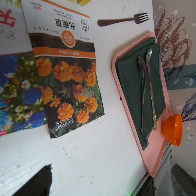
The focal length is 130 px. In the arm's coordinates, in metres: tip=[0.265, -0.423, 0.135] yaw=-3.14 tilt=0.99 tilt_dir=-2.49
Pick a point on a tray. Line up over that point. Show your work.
Tray: pixel (153, 156)
Where the gripper would land: (42, 142)
Error right in the picture: about 0.354 m
Error up in the picture: about -0.113 m
Picture right, in the arm's axes = (cos(yaw), sin(yaw)) = (cos(-3.14), sin(-3.14)) = (-1.000, -0.002)
Picture up, in the arm's axes = (-sin(yaw), cos(yaw)) = (0.002, -1.000)
Move = error right * picture right + error up * picture up = 0.354 * (-1.000, -0.002) + (-0.113) * (0.002, -1.000) = (-0.354, 0.112) m
Target = tip + move = (0.265, -0.423) + (-0.354, 0.112) = (-0.089, -0.311) m
Distance to move = sqrt((-0.354)^2 + 0.112^2) = 0.371 m
Lined up already (within 0.02 m)? 0.371 >= 0.02, so no
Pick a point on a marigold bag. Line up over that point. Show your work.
Marigold bag: pixel (68, 85)
Where the gripper would land: (42, 142)
Error right in the picture: about 0.031 m
Error up in the picture: about 0.075 m
Picture right, in the arm's axes = (cos(yaw), sin(yaw)) = (cos(-3.14), sin(-3.14)) = (-1.000, -0.002)
Picture up, in the arm's axes = (-sin(yaw), cos(yaw)) = (0.002, -1.000)
Move = error right * picture right + error up * picture up = 0.031 * (-1.000, -0.002) + 0.075 * (0.002, -1.000) = (-0.031, -0.075) m
Target = tip + move = (0.265, -0.423) + (-0.031, -0.075) = (0.234, -0.498) m
Distance to move = sqrt((-0.031)^2 + (-0.075)^2) = 0.081 m
Lined up already (within 0.02 m)? 0.081 >= 0.02, so no
